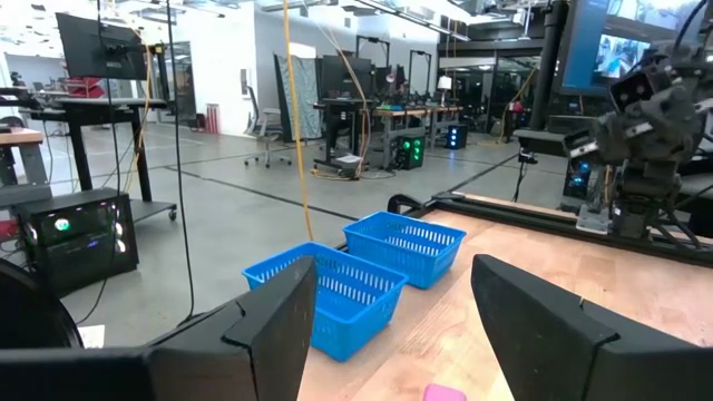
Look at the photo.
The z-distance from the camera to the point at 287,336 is 0.077 meters.
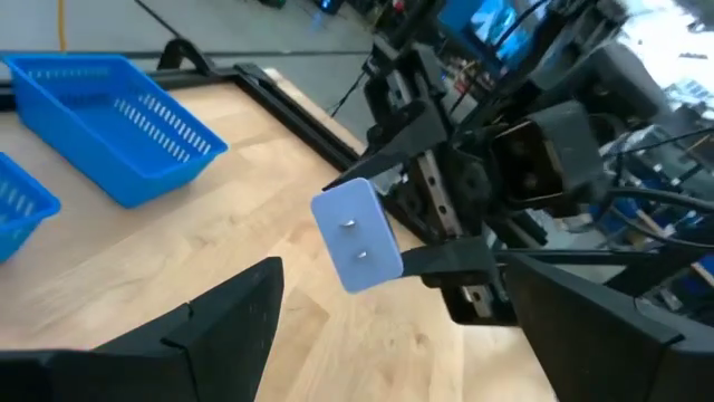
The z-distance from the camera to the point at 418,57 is 0.224 meters.
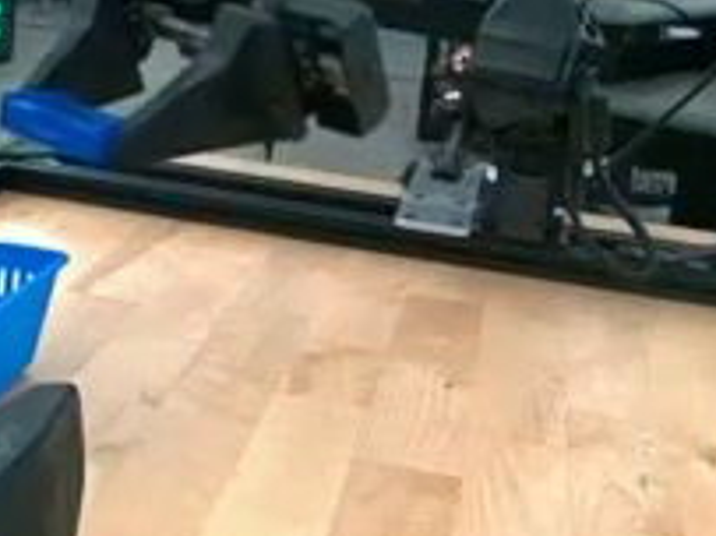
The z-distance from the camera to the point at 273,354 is 0.594 meters.
